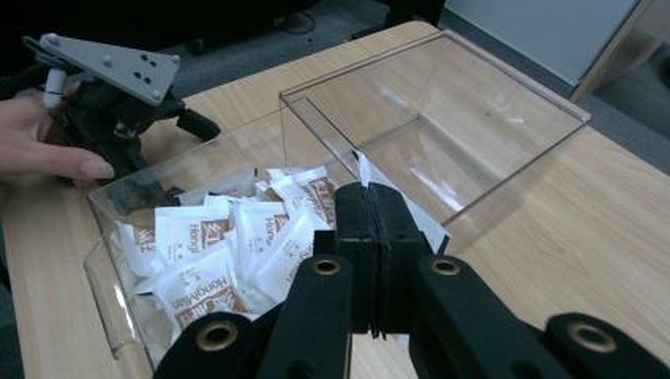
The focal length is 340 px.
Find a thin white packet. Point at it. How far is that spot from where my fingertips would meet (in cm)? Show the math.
Where the fingertips would meet: at (361, 209), depth ≈ 11.2 cm
Thin white packet: at (275, 270), depth ≈ 22.9 cm
Forward = object depth − fingertip depth = 22.9 − 11.2 = 11.7 cm
Right of the fingertips ≈ -4.8 cm
Down from the fingertips ≈ 4.8 cm
Straight-line distance = √(forward² + right² + down²) = √(11.7² + (-4.8)² + 4.8²) = 13.5 cm
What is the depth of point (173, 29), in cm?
135.5
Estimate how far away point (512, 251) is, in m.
0.32
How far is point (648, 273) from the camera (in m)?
0.31
